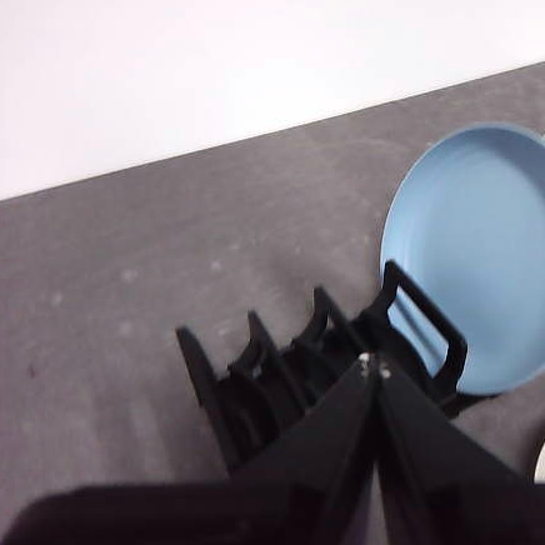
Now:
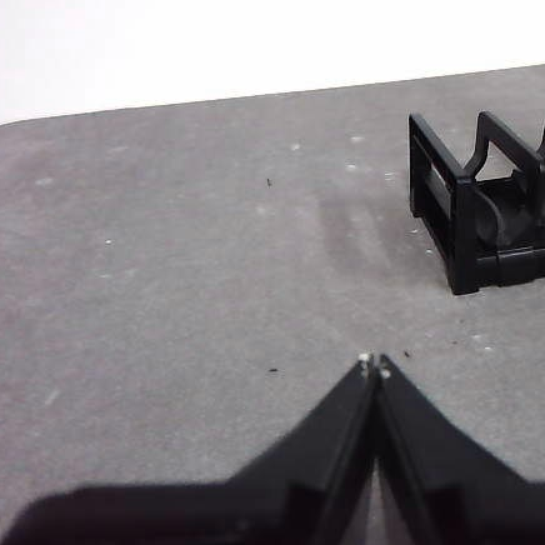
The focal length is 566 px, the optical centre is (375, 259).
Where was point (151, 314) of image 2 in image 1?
out of view
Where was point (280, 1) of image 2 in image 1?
[7, 99]
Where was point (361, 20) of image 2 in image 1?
[113, 104]
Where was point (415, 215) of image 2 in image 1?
[200, 404]
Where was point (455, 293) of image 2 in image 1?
hidden
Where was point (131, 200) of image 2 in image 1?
out of view
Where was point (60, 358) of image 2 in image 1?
out of view
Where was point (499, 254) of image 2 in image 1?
hidden
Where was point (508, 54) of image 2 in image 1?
[281, 115]
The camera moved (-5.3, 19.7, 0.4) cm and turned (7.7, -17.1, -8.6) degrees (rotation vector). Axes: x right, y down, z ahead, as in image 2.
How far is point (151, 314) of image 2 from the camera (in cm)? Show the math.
Same point in image 1: out of view, so can't triangulate
Depth ≈ 35.3 cm
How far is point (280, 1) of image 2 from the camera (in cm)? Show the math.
Same point in image 1: (7, 99)
Lens distortion: small
Without the rotation = (7, 99) rotated by (-7.7, 17.1, 8.6) degrees = (238, 160)
Parallax in y = 160 - 1 = 159 px
Pixels from centre = 160 - 259 = -99 px
Depth = (focal length * move down - pixels from centre * move ahead) / parallax = (566 * 19.7 - (-99) * 0.4) / 159 = (11150.2 - (-39.6)) / 159 = 11189.8 / 159 = 70.4 cm
